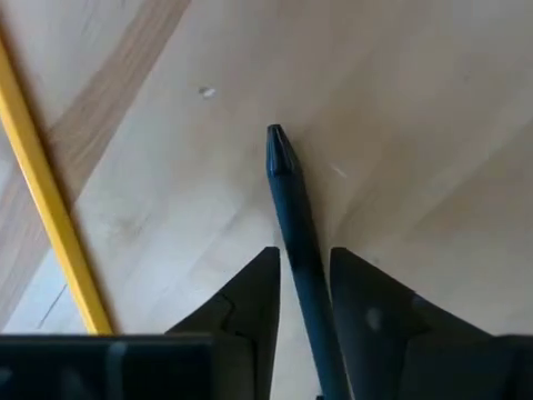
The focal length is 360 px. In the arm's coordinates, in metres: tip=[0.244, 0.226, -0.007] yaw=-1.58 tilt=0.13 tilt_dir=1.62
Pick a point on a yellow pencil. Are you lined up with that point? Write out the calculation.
Yellow pencil: at (32, 167)
Where the gripper would land: (311, 265)
Error right in the picture ≈ -0.086 m
Error up in the picture ≈ 0.028 m
Picture right, in the arm's axes = (cos(yaw), sin(yaw)) = (cos(-1.58), sin(-1.58)) = (-0.009, -1.000)
Picture up, in the arm's axes = (-sin(yaw), cos(yaw)) = (1.000, -0.009)
Move = error right × picture right + error up × picture up = -0.086 × (-0.009, -1.000) + 0.028 × (1.000, -0.009) = (0.029, 0.086) m
New position = tip + move = (0.244, 0.226) + (0.029, 0.086) = (0.273, 0.312) m
Length of the move = √(0.029² + 0.086²) = 0.091 m
Lined up (within 0.02 m)? 0.091 ≥ 0.02, so no
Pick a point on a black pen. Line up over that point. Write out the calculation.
Black pen: at (292, 211)
Where the gripper would land: (311, 265)
Error right in the picture ≈ -0.005 m
Error up in the picture ≈ 0.019 m
Picture right, in the arm's axes = (cos(yaw), sin(yaw)) = (cos(-1.58), sin(-1.58)) = (-0.009, -1.000)
Picture up, in the arm's axes = (-sin(yaw), cos(yaw)) = (1.000, -0.009)
Move = error right × picture right + error up × picture up = -0.005 × (-0.009, -1.000) + 0.019 × (1.000, -0.009) = (0.019, 0.005) m
New position = tip + move = (0.244, 0.226) + (0.019, 0.005) = (0.263, 0.231) m
Length of the move = √(0.019² + 0.005²) = 0.01965 m
Lined up before moving (within 0.02 m)? 0.01965 < 0.02, so yes
